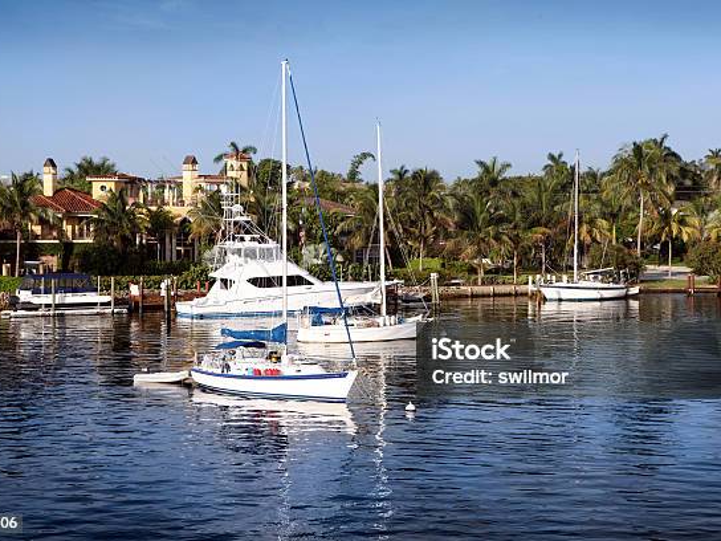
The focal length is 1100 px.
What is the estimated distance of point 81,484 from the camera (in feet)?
106

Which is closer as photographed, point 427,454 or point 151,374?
point 427,454

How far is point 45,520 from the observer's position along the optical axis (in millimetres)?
28718

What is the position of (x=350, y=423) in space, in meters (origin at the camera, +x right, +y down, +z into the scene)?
(-0.37, 5.67, 40.84)

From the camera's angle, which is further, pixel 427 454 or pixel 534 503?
pixel 427 454

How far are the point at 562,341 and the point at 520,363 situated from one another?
1177 cm

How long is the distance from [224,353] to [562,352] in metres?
22.5

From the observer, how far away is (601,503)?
30043 mm

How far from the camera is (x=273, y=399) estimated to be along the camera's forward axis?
4511 cm

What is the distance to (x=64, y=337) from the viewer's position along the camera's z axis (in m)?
73.6

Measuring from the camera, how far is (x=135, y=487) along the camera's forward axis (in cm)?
3182

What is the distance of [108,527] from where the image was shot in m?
28.1

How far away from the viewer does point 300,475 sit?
33.2 metres

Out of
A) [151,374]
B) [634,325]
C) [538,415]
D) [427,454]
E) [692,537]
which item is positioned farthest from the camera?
[634,325]

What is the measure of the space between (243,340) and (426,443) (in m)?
14.3

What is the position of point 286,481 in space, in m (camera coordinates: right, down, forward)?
(-2.17, 6.22, 32.41)

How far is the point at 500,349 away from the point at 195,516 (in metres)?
38.2

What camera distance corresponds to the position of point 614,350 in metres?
63.5

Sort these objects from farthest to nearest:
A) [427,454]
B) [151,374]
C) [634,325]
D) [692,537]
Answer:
[634,325] → [151,374] → [427,454] → [692,537]

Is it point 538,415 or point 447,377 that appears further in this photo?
point 447,377

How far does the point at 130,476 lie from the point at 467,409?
15638mm

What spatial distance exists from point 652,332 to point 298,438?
41694 mm

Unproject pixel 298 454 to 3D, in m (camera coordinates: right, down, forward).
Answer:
(-2.01, 5.99, 35.91)
